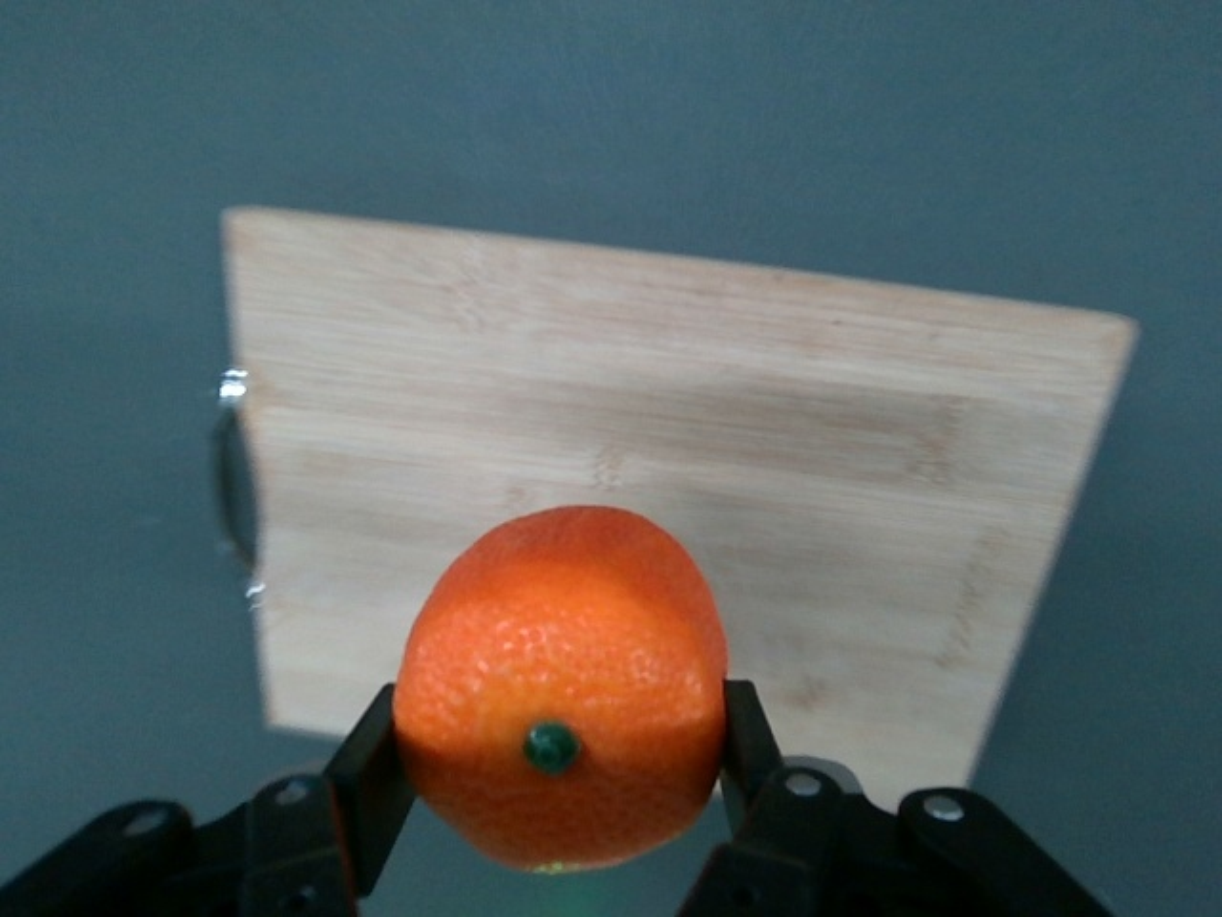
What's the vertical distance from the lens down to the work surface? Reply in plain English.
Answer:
It's 11 in up.
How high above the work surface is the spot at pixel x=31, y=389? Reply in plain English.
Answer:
It's 0 in up.
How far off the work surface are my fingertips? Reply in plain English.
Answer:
I'd estimate 6 in.
